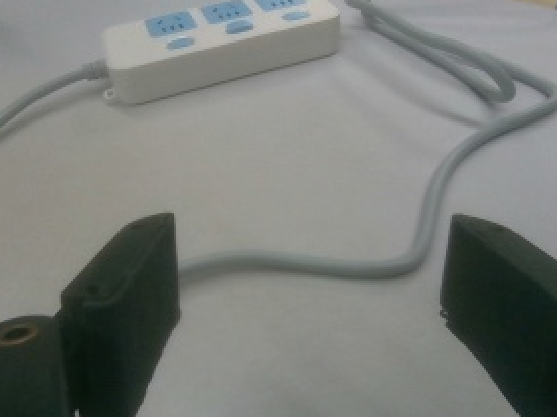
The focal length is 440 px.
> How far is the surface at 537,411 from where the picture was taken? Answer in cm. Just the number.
7.2
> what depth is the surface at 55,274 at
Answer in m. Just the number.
0.207
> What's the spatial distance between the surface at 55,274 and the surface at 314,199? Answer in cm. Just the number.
13.3
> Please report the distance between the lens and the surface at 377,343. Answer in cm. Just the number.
17.6
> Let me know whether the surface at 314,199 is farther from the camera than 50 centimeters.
Nope
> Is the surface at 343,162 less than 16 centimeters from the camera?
Nope
